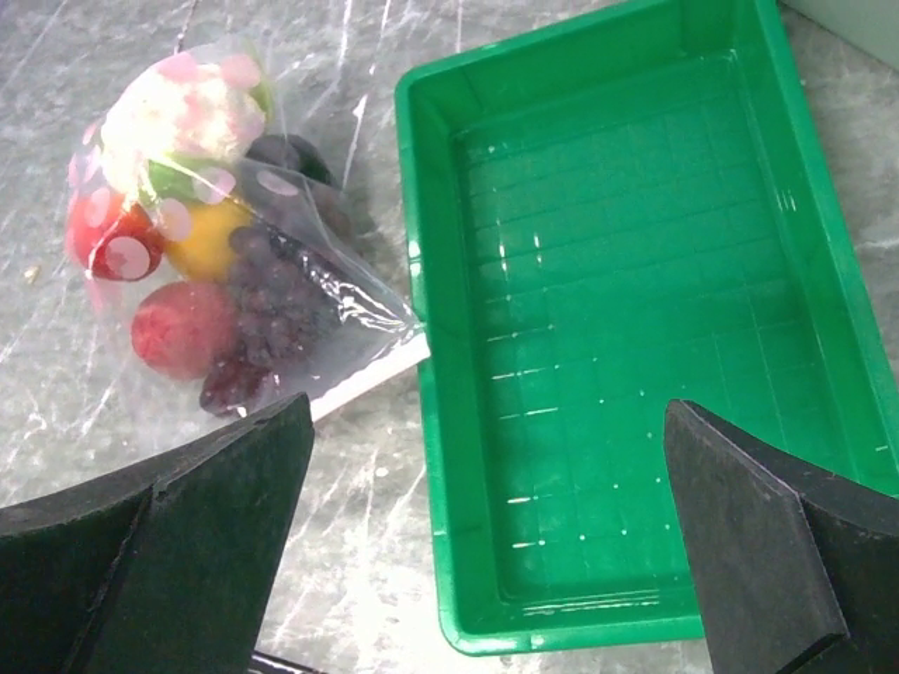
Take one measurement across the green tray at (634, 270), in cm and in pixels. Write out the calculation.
Actual span ≈ 24.4 cm
Edges: (422, 394), (854, 260)
Apparent span = √((854 − 422)² + (394 − 260)²) = 452 px
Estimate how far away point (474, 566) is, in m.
0.351
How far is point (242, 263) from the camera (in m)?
0.408
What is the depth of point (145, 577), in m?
0.082
